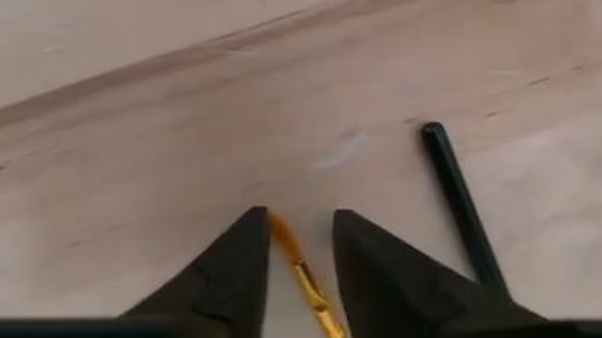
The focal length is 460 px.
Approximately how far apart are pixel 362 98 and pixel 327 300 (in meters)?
0.046

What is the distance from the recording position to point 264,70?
96mm

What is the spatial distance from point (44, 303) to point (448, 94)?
9.9 cm

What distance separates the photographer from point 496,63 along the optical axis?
102mm

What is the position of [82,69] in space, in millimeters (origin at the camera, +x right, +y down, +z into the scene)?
(-46, -21, 90)

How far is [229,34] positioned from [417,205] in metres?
0.056

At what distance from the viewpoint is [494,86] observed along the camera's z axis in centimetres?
10.3

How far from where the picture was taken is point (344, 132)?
10.0cm

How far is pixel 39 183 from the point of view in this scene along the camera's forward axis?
3.53 inches

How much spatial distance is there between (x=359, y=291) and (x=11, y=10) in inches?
3.51

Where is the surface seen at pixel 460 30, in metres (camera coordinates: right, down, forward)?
(0.034, -0.030, 0.100)

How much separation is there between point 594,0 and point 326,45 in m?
0.060

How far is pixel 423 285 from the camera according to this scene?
0.230 ft

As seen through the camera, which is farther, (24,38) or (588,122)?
(588,122)

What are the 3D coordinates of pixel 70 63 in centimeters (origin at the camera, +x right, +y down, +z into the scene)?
(-4.8, -2.2, 9.0)

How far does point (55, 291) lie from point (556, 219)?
0.109 metres

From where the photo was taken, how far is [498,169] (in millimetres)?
106

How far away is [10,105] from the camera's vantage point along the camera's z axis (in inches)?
3.48

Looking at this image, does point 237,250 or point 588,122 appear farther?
point 588,122

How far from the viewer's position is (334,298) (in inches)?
4.17
